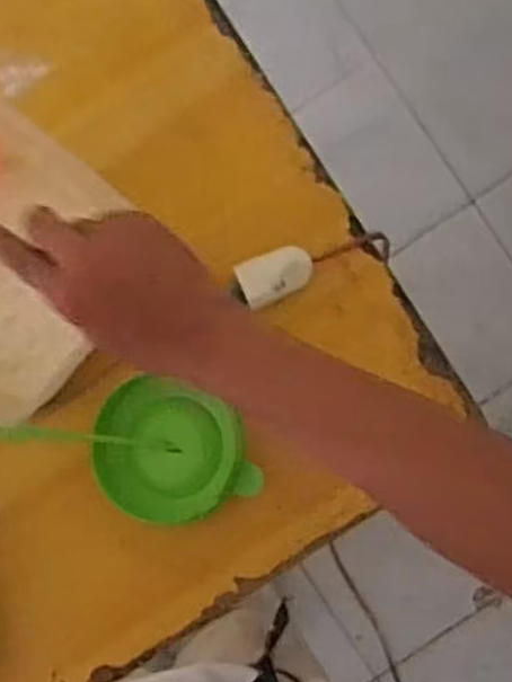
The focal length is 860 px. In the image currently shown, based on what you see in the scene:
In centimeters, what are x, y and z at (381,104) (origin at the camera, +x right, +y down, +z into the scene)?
(20.9, -38.1, 149.8)

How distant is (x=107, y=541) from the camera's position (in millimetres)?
753

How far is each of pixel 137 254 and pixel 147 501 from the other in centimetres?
30.9

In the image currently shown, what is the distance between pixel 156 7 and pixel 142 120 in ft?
0.308

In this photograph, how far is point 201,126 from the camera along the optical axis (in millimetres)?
788

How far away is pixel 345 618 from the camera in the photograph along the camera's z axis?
2.124ft

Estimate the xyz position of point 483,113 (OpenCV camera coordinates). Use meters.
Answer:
(0.393, -0.383, 1.558)

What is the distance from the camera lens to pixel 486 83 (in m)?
1.551

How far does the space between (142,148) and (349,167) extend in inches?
31.51

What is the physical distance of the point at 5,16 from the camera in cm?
80.2

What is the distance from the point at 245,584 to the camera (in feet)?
2.433

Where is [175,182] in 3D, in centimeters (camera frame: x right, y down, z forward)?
(-7.1, -13.6, 79.3)

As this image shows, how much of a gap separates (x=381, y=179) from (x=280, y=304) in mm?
828

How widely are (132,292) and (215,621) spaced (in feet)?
1.210

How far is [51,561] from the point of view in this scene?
75.7cm

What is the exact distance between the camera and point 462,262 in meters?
1.524

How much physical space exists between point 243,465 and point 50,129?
342 millimetres

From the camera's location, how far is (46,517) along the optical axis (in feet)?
2.499
